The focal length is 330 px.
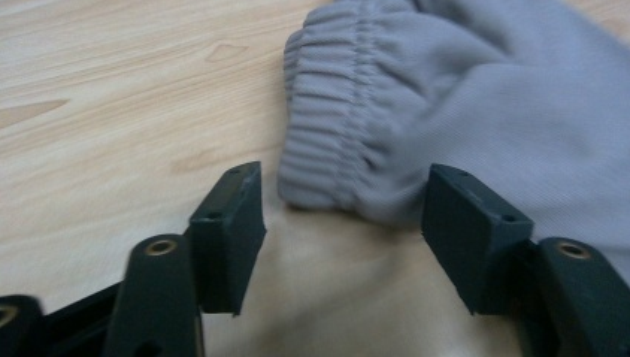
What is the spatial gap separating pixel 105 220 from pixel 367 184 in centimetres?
9.6

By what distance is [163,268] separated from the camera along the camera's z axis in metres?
0.06

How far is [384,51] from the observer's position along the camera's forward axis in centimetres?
11.4

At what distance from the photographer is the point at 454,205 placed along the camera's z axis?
0.08 m

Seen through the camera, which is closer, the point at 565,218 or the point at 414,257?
the point at 565,218

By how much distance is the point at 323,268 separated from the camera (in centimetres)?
11.2

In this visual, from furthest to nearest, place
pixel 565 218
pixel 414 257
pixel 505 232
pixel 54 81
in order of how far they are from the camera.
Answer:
pixel 54 81, pixel 414 257, pixel 565 218, pixel 505 232

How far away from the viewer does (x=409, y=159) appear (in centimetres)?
9.8

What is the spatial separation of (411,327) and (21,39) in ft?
0.74

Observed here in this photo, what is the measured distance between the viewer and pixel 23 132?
0.447ft

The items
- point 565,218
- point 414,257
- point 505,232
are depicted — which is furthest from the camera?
point 414,257

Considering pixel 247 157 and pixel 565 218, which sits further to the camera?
pixel 247 157

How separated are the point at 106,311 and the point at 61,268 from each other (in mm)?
65

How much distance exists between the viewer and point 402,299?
0.354ft

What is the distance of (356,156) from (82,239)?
0.10 metres

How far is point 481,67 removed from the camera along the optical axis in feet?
0.39

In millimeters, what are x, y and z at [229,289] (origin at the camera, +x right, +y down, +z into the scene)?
(-19, 24, 71)

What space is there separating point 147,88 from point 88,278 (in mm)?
86

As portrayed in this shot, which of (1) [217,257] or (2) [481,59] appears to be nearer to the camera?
(1) [217,257]

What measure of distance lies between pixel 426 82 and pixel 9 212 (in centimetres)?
15.8

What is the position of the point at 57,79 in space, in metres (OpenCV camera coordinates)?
(-0.121, -0.046, 0.152)

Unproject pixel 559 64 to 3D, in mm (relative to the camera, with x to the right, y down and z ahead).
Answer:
(99, -46, 130)

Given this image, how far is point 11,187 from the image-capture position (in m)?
0.12
